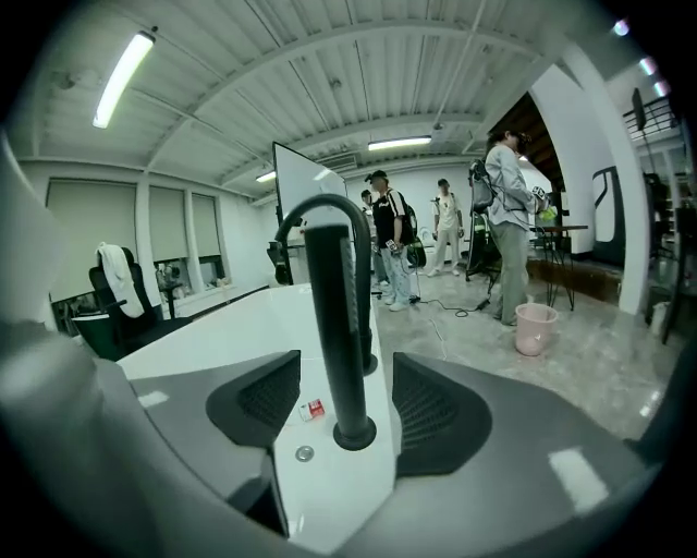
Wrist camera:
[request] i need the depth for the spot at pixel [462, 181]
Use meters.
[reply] 3.115 meters, roughly.
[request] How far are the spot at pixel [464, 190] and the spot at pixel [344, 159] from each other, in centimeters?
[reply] roughly 285.5 centimeters
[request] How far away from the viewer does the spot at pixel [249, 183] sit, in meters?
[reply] The depth is 3.321 meters.
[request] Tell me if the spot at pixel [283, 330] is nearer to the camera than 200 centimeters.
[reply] yes
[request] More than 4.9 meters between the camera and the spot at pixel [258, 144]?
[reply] no
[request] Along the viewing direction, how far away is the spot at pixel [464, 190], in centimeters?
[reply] Its depth is about 314.7 centimeters.
